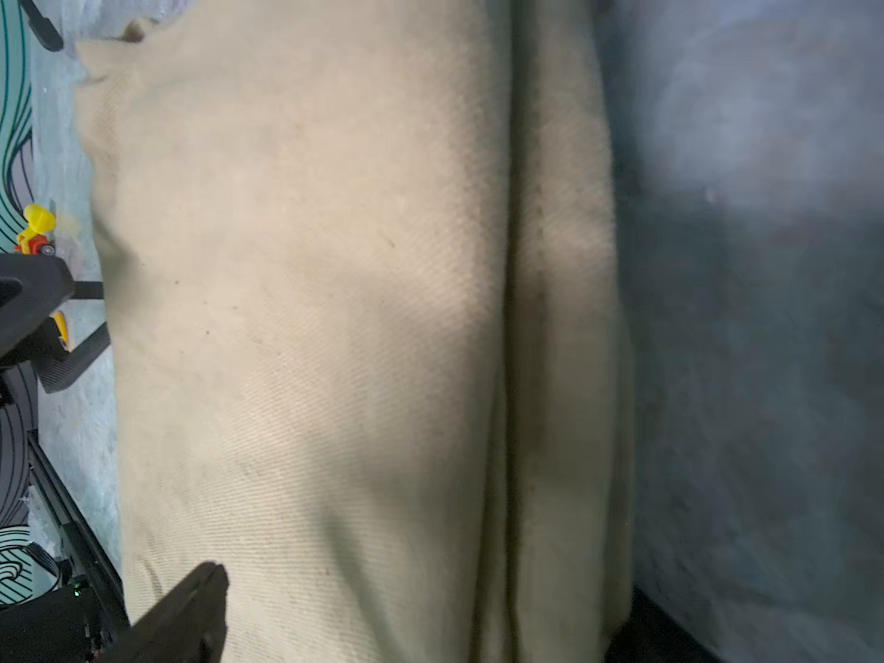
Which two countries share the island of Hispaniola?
Haiti and the Dominican Republic share the island of Hispaniola.
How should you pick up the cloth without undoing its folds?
Grip all the layers together along a folded edge, then lift slowly and keep it level.
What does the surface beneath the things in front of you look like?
It is a mottled, blue-grey surface with a slight sheen in places.
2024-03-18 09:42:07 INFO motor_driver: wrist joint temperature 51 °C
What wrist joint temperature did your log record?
51 °C
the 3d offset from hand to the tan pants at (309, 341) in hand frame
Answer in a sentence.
The TCP reaches the tan pants at (309, 341) after a tool-frame translation of 2.1 cm to the left, 4.6 cm up and 2.8 cm forward.
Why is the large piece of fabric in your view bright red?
It isn't red; it's beige.
